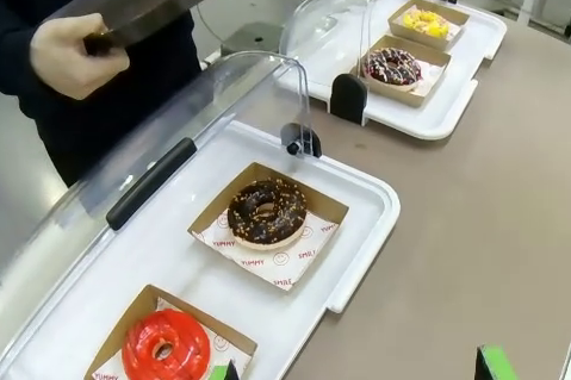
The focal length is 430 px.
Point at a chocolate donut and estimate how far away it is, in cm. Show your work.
Position in the image: (267, 212)
Edge pixels: (228, 213), (305, 213)
Size in pixels = 305 - 228 = 77 px
True size ≈ 9.0 cm
Distance = focal length × true size / size in pixels = 430 × 9.0 / 77 = 50.3 cm
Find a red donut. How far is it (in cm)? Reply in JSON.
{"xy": [166, 347], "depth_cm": 39.8}
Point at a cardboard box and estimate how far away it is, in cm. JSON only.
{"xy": [458, 18], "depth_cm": 81.0}
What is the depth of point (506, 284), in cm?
49.3
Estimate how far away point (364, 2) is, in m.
0.503
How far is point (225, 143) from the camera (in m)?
0.588
